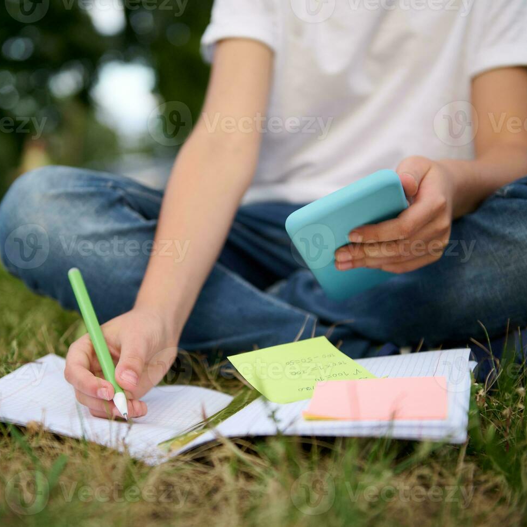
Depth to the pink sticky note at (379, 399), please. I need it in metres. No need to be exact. About 0.47 metres
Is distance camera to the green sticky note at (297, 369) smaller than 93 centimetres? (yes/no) Yes
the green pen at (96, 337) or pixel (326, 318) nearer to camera The green pen at (96, 337)
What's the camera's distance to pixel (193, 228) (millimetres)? About 602 millimetres
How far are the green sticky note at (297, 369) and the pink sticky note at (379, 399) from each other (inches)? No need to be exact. About 3 inches
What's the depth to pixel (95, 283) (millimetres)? About 669 millimetres
